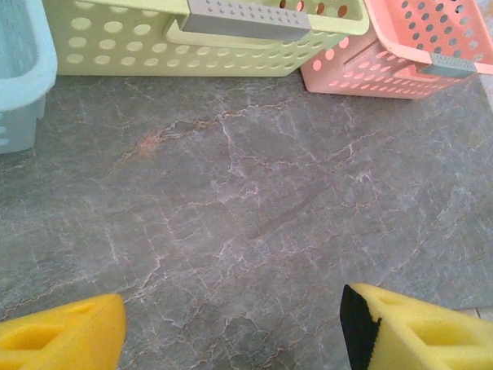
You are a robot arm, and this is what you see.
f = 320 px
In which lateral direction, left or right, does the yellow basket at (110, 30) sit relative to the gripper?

left

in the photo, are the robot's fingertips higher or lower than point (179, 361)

higher

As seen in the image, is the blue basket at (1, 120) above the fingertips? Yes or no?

yes

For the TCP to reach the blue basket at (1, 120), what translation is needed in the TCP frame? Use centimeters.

left: 9.2, up: 3.9, forward: 5.4

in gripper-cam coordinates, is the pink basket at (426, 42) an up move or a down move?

up

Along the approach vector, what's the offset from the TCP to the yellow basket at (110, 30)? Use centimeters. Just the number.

10.5

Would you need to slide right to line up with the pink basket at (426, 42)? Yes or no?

yes

